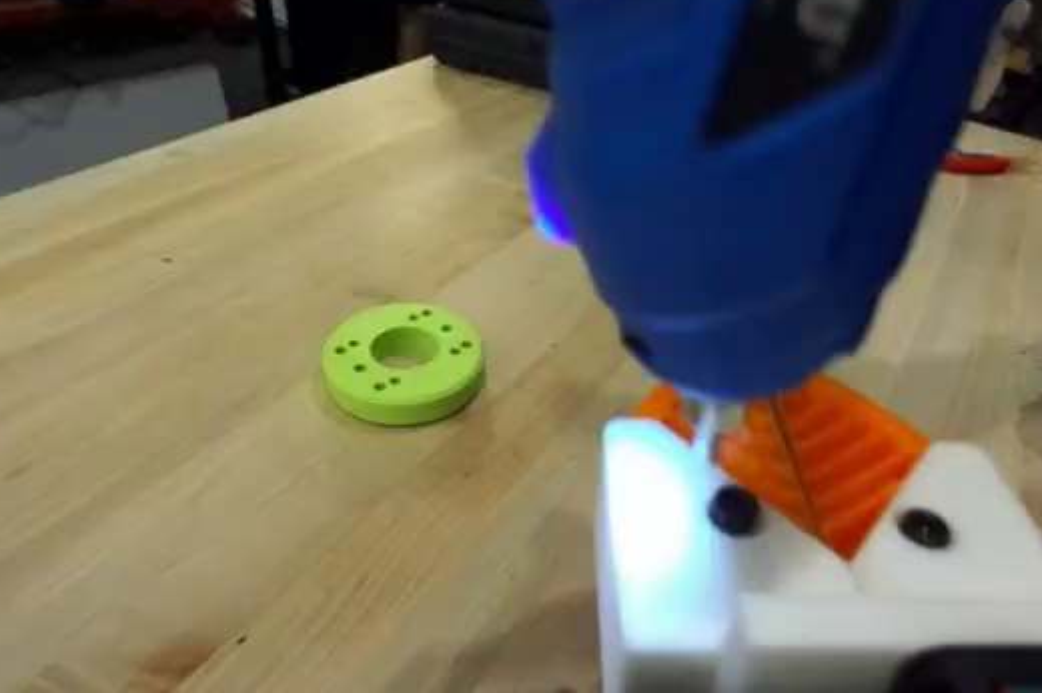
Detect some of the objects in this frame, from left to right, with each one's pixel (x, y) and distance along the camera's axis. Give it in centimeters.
- green round disc: [401, 363]; 42.1 cm
- red-handled tool: [960, 163]; 73.3 cm

